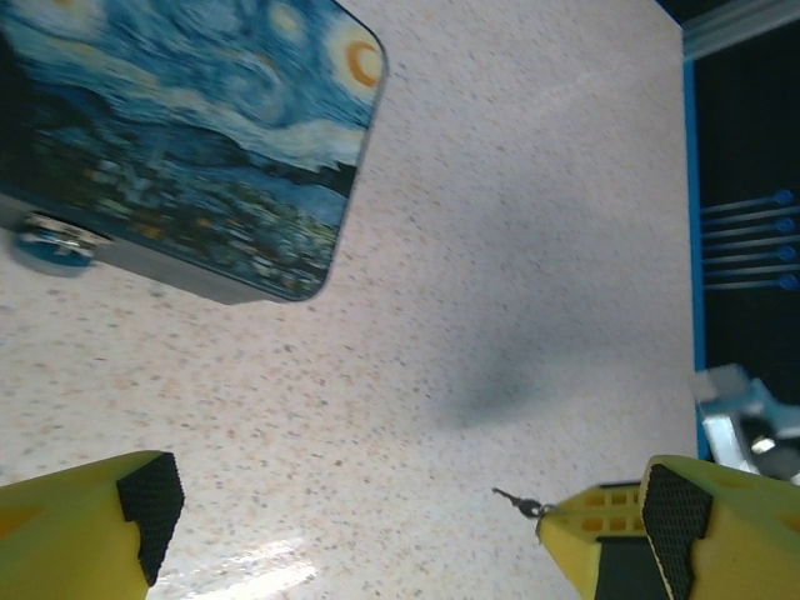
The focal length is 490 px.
**How far forward along the approach axis does the padlock seen at (53, 246) sit relative to the gripper's fingertips?
a. 5.0 cm
b. 9.2 cm
c. 2.7 cm**
b

**You're trying to reach the starry-night tin seen at (188, 138). Move left or right?
a. right
b. left**
b

**Along the line the hand is pointing, how far ahead of the fingertips does the starry-night tin seen at (188, 138) lie?
a. 5.6 cm
b. 1.7 cm
c. 3.1 cm
d. 10.3 cm**
d

**Is the gripper currently to the right of the padlock seen at (53, 246), so that it must move left?
a. No
b. Yes**
b

**wrist view, how much up or down to line the jaws with the starry-night tin seen at (188, 138)?
a. 4.7 cm up
b. 4.7 cm down**
a

